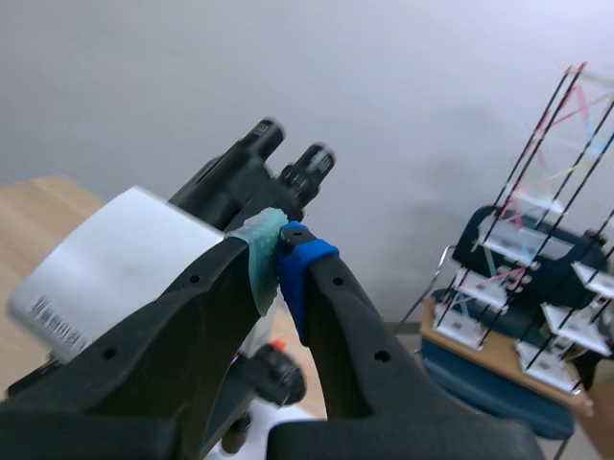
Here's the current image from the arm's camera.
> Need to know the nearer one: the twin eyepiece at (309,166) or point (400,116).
the twin eyepiece at (309,166)
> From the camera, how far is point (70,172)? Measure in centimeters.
111.1 cm
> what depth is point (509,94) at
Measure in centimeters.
119.3 cm
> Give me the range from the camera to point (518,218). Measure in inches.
43.4 in
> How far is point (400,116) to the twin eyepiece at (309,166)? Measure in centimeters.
96.5 cm
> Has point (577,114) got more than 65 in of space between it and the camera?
nope
